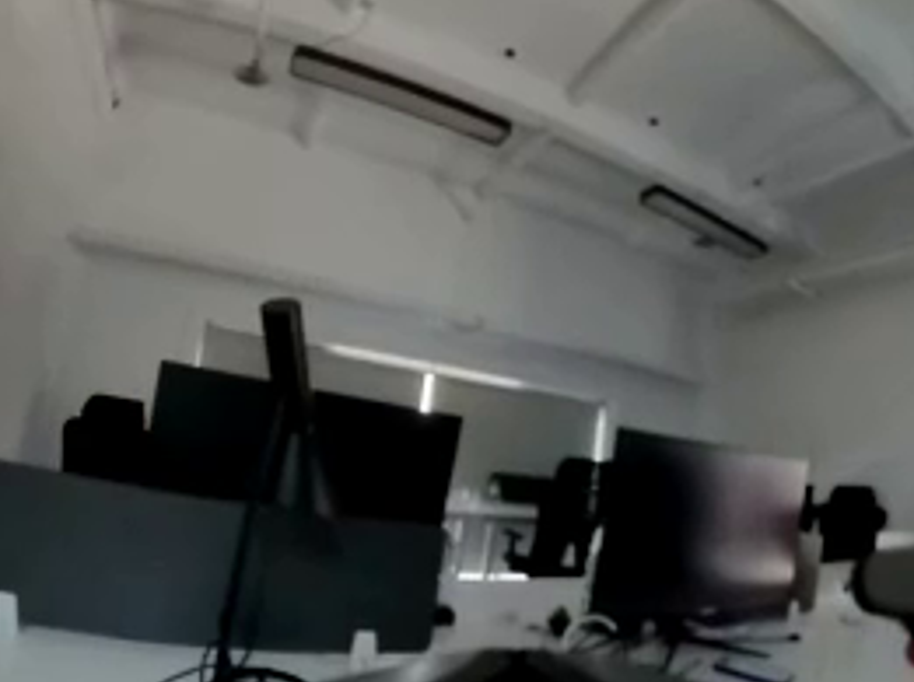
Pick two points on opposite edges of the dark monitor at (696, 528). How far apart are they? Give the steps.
Actual span ~ 37.2 cm
Edges: (685, 619), (708, 445)
Span in the image = sqrt((708 - 685)**2 + (619 - 445)**2) = 176 px
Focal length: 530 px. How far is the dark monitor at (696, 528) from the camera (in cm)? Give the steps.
Depth = focal length * actual span / span in the image = 530 * 37.2 / 176 = 112.0 cm
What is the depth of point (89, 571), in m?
0.680
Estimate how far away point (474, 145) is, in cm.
373.3
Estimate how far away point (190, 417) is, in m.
0.891
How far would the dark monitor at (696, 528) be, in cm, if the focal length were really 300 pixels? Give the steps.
Depth = focal length * actual span / span in the image = 300 * 37.2 / 176 = 63.4 cm
